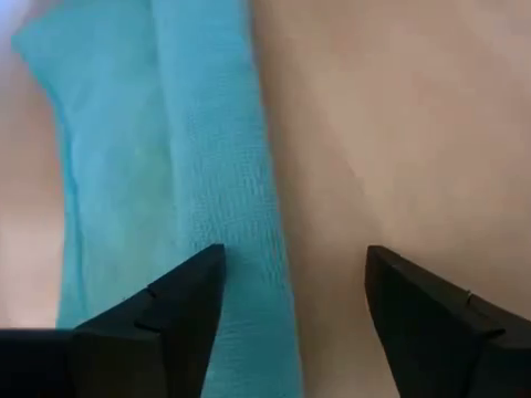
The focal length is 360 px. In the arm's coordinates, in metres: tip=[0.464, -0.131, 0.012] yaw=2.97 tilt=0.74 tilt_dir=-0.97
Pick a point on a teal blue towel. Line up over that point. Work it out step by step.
Teal blue towel: at (142, 62)
Spot straight below the gripper: (314, 263)
Error right in the picture ≈ -0.085 m
Error up in the picture ≈ 0.097 m
Picture right, in the arm's axes = (cos(yaw), sin(yaw)) = (cos(2.97), sin(2.97)) = (-0.985, 0.171)
Picture up, in the arm's axes = (-sin(yaw), cos(yaw)) = (-0.171, -0.985)
Move = error right × picture right + error up × picture up = -0.085 × (-0.985, 0.171) + 0.097 × (-0.171, -0.985) = (0.067, -0.110) m
Goal = tip + move = (0.464, -0.131) + (0.067, -0.110) = (0.531, -0.241) m
Length of the move = √(0.067² + (-0.110)²) = 0.129 m
Lined up to begin with (within 0.02 m)? 0.129 ≥ 0.02, so no
